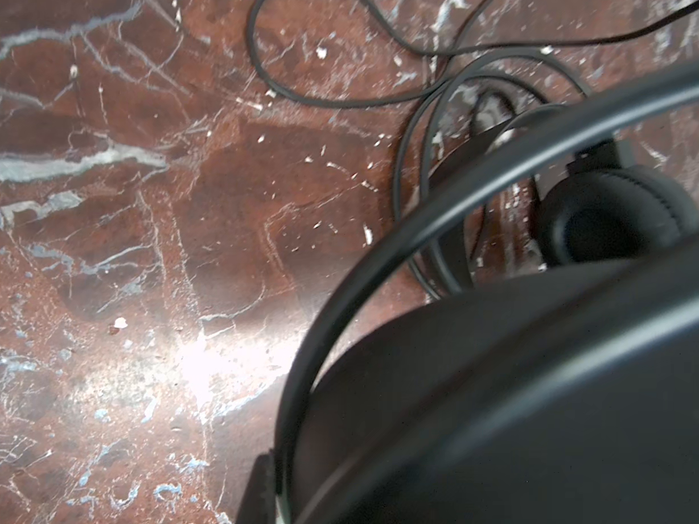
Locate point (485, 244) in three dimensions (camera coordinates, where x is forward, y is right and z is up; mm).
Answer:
(345, 111, 14)

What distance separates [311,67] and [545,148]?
0.667 ft

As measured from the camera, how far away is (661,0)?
0.44m

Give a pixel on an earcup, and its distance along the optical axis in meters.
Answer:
(608, 221), 0.323 meters

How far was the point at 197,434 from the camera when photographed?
22.4cm

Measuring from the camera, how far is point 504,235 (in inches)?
14.04

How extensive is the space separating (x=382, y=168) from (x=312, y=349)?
0.702 ft

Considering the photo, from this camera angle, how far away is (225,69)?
205mm

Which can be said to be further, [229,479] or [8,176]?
[229,479]

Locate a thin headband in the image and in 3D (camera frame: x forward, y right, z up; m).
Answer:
(396, 238), at (0.070, 0.008, 0.004)

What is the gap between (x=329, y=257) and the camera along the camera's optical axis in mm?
260

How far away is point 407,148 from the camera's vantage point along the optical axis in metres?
0.28

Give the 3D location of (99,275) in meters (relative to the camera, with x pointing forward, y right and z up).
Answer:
(0.182, -0.131, -0.006)

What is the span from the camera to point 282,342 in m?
0.25

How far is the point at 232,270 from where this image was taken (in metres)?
0.22

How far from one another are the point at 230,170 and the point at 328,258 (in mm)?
85

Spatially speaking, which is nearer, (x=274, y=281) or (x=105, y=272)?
(x=105, y=272)

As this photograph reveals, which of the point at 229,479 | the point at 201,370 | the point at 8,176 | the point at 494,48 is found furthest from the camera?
the point at 494,48

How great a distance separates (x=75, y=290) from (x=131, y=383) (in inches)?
2.27
